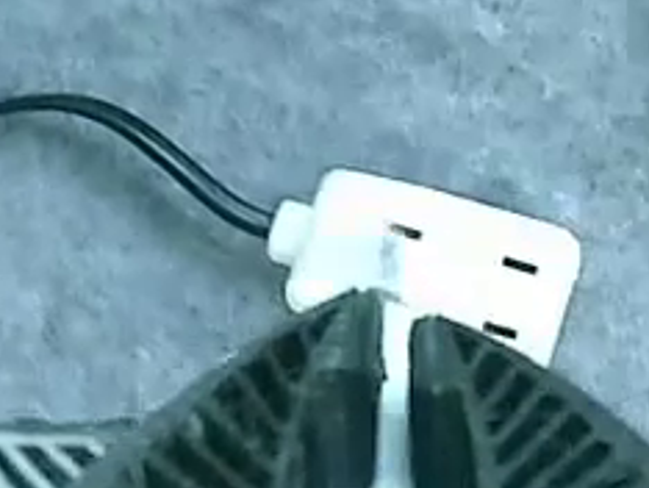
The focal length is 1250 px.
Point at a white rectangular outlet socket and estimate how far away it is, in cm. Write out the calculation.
Location: (495, 270)
Edges: (283, 230), (570, 294)
Span in pixels = sqrt((570 - 283)^2 + (294 - 230)^2) = 294 px
True span: about 5.6 cm
Depth = focal length * true span / span in pixels = 1250 * 5.6 / 294 = 23.8 cm
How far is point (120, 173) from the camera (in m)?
0.250
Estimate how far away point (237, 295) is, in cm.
24.4
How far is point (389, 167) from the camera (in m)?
0.245
